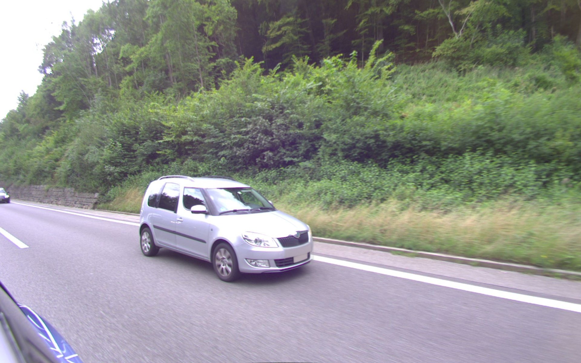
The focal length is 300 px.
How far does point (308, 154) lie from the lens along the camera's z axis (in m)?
13.3

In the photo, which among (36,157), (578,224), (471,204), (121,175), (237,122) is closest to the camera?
(578,224)

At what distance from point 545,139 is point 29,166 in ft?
152

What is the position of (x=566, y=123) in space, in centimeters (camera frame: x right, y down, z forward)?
(772, -152, 829)

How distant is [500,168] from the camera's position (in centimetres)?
872

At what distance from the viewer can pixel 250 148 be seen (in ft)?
47.8

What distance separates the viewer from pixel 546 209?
6.60m

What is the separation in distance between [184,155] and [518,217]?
18.0 metres

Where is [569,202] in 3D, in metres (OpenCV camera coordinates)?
(6.48, 0.48, 6.89)

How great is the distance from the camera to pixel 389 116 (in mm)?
12743

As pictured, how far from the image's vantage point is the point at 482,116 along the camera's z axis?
9.53 m

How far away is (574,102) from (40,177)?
40609 millimetres

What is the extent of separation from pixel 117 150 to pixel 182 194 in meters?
15.3

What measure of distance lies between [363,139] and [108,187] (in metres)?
16.3

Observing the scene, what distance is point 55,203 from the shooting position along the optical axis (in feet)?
80.7

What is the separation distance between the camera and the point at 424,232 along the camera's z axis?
6.38 m

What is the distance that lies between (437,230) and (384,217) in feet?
4.33

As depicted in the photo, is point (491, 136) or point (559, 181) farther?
point (491, 136)

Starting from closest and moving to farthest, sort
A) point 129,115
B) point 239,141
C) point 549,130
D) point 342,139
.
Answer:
point 549,130 → point 342,139 → point 239,141 → point 129,115

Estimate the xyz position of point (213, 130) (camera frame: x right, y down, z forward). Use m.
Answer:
(-3.74, -2.49, 15.47)

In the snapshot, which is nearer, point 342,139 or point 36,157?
point 342,139

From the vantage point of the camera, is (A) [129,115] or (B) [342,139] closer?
(B) [342,139]

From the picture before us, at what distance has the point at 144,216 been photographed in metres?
6.18
